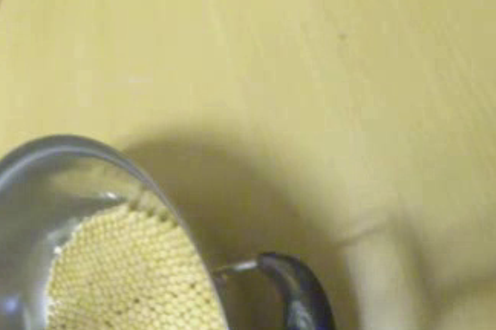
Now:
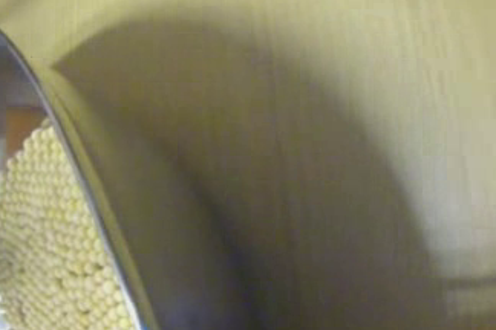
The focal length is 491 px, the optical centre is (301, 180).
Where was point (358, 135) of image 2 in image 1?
[342, 191]
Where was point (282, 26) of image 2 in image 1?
[282, 133]
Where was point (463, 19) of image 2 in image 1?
[391, 112]
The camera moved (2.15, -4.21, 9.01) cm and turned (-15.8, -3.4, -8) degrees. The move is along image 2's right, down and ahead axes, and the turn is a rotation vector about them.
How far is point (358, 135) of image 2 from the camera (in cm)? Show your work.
In image 1: (342, 191)
Lens distortion: too large to triangulate
Estimated depth ≈ 15.2 cm
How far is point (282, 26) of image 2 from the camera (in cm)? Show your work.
In image 1: (282, 133)
Lens distortion: too large to triangulate
Estimated depth ≈ 16.6 cm
